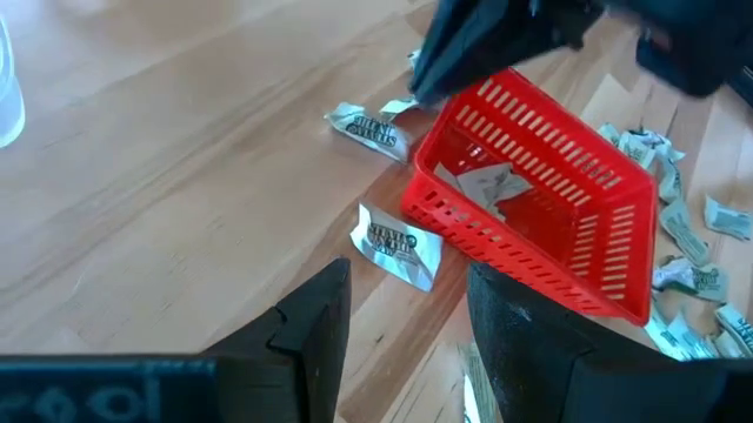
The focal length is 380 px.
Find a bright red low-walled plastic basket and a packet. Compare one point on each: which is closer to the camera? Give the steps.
Bright red low-walled plastic basket: at (571, 244), depth ≈ 27.6 cm
Packet: at (398, 246), depth ≈ 22.6 cm
Depths: 22.6 < 27.6
Closer to the camera: packet
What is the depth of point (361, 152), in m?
0.245
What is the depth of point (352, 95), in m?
0.260
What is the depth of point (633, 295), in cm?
21.4
